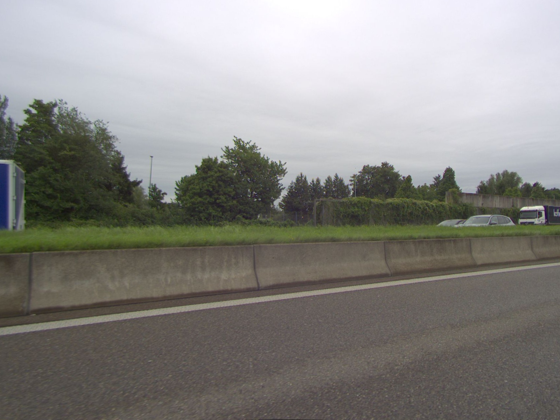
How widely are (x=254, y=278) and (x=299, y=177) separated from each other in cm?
5639

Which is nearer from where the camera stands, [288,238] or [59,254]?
[59,254]

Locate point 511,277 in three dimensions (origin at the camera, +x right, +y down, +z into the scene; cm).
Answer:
(546, 153, 799)

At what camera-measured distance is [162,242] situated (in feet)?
20.1

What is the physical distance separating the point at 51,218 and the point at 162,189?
2784cm

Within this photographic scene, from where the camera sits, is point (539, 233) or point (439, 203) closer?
point (539, 233)

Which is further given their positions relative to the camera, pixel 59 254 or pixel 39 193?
pixel 39 193

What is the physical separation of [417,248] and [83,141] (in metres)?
34.4

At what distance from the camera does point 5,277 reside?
192 inches

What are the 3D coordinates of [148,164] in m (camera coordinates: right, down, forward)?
(-14.83, -4.94, 39.52)

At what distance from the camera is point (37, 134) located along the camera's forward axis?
33.1 meters

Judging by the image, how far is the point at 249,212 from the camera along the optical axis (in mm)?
40737

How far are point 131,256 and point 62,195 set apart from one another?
28.4 ft

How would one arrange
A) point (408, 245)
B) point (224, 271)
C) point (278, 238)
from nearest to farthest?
1. point (224, 271)
2. point (278, 238)
3. point (408, 245)

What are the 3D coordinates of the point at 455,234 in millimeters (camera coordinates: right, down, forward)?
(5223, 695, 10129)

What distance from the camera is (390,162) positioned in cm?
7326

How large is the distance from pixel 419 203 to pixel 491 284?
153 ft

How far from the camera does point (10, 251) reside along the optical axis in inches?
199

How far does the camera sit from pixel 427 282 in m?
7.18

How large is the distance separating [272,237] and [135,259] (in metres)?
2.70

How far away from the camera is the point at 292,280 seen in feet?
22.5

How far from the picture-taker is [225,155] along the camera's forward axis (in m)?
44.5

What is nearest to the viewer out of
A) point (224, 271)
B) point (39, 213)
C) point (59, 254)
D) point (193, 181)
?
point (59, 254)
